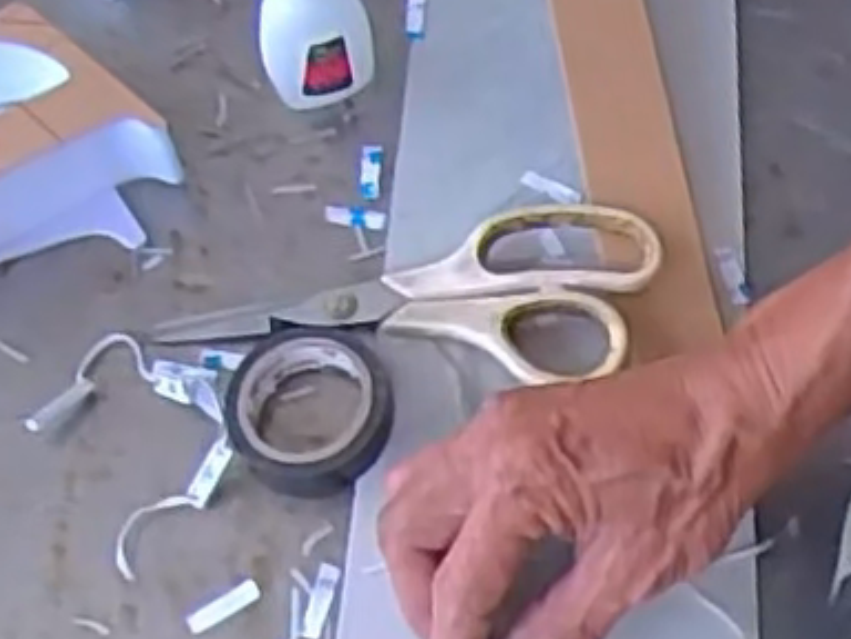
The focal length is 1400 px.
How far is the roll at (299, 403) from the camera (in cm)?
50.0
